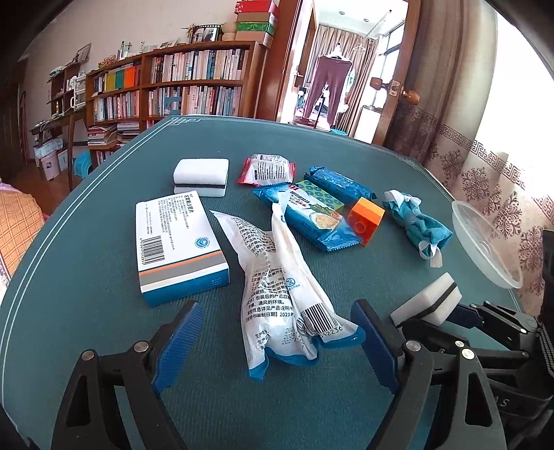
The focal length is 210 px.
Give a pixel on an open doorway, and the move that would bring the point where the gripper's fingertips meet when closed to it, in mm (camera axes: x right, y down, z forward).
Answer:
(332, 76), offset (627, -1992, 1742)

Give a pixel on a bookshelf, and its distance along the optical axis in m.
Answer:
[180,82], 0.967 m

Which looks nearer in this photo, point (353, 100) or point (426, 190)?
point (426, 190)

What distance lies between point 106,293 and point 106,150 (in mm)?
1944

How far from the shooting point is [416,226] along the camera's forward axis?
0.724 feet

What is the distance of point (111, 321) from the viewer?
10.9cm

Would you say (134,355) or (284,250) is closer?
(134,355)

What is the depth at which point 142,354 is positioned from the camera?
6.2 cm

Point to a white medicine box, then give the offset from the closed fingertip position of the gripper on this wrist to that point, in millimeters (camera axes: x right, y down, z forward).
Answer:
(180, 245), offset (-72, -33, 14)

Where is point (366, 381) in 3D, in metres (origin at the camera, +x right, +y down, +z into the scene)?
(0.060, 0.094, 0.114)

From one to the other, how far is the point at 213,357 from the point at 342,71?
2773 millimetres

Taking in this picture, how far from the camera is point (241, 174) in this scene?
266 millimetres

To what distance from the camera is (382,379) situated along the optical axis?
6.7 centimetres

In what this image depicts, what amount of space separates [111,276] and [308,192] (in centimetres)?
21.7

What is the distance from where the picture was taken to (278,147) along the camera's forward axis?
1.188 feet

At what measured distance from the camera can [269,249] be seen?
14.0 cm

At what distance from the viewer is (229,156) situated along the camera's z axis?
0.305m

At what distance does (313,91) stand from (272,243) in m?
2.739

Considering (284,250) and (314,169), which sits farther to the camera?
(314,169)

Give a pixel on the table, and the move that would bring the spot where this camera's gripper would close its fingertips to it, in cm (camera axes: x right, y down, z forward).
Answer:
[103, 328], offset (-12.2, 2.5, -2.8)

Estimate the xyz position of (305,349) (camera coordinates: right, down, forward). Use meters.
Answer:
(0.014, 0.056, 0.103)
